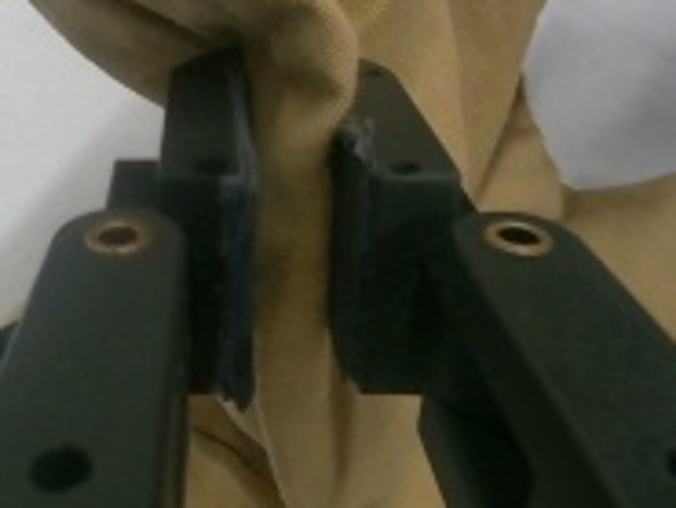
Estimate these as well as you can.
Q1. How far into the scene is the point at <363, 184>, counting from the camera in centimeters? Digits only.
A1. 8.6

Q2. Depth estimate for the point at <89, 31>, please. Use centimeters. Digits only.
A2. 10.4

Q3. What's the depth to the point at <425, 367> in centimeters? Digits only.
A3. 8.9

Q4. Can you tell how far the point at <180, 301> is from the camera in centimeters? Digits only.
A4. 7.0

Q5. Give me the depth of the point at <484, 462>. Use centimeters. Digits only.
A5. 7.8

